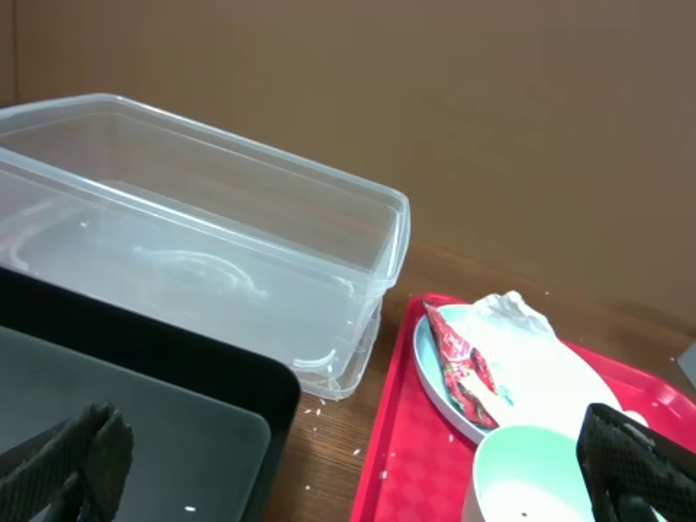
Taking the spot at pixel (x=306, y=384) as the reference, the spot at pixel (x=669, y=132) is farther away by 18.7 centimeters.
When the spot at pixel (x=266, y=277) and the spot at pixel (x=73, y=74) are compared by camera distance, the farther is the spot at pixel (x=73, y=74).
Of the spot at pixel (x=197, y=244) and the spot at pixel (x=373, y=21), the camera is closer to the spot at pixel (x=197, y=244).
The photo places the spot at pixel (x=54, y=311) at a depth of 29.9 centimeters.
